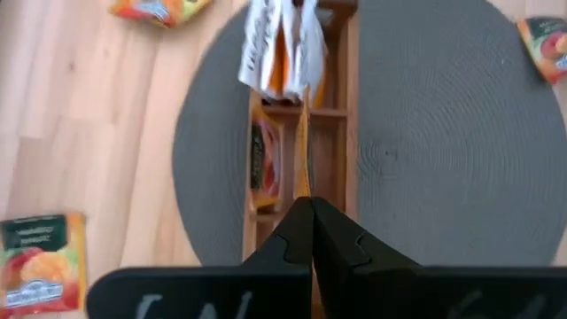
Question: depth of the surface at 62,42
Answer: 9.4 inches

Question: depth of the surface at 517,228
Answer: 10.6 inches

Question: depth of the surface at 41,35
Answer: 9.3 inches

Question: depth of the surface at 41,87
Answer: 9.2 inches

Question: depth of the surface at 76,114
Answer: 9.2 inches

Question: depth of the surface at 527,210
Answer: 10.7 inches

Question: Please report the distance between the lens and the surface at 148,232.
Answer: 9.2 inches

Question: What's the as-the-crow-flies distance from the surface at 517,228 to the surface at 76,114?
Answer: 16.0 inches

